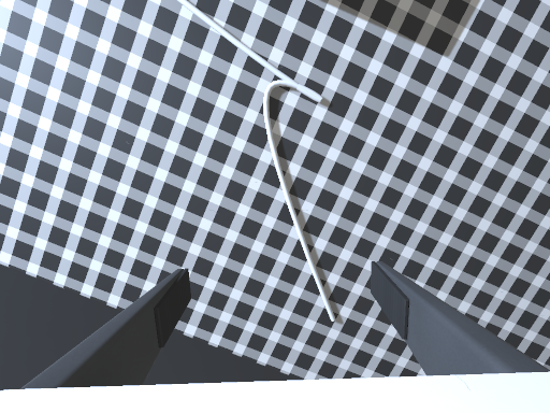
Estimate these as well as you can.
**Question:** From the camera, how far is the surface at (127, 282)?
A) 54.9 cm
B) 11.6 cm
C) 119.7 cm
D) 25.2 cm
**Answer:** D

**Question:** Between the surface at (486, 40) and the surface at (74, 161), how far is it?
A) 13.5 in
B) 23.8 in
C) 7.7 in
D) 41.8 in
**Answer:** A

